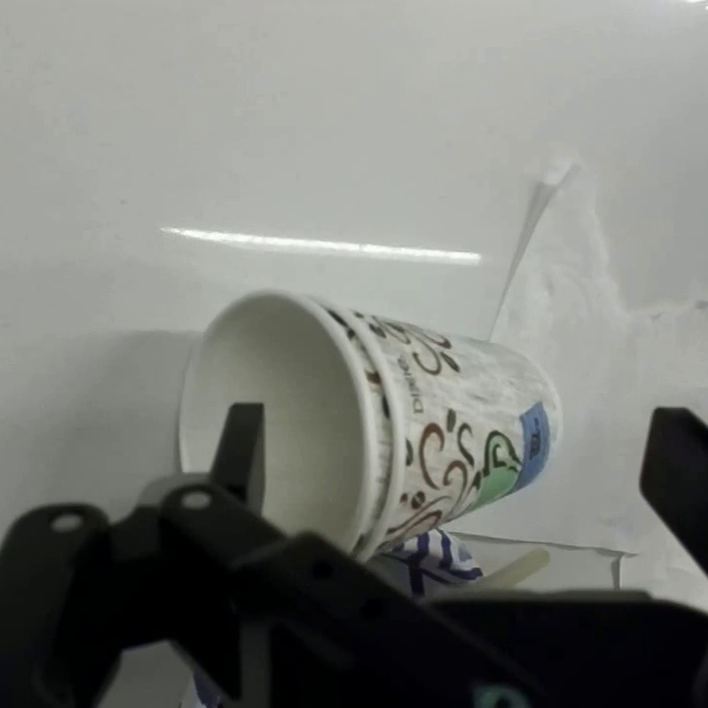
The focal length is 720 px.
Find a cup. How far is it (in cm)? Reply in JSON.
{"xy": [436, 422], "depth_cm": 20.7}
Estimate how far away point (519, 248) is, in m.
0.325
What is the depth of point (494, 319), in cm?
32.7
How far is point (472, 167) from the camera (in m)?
0.298
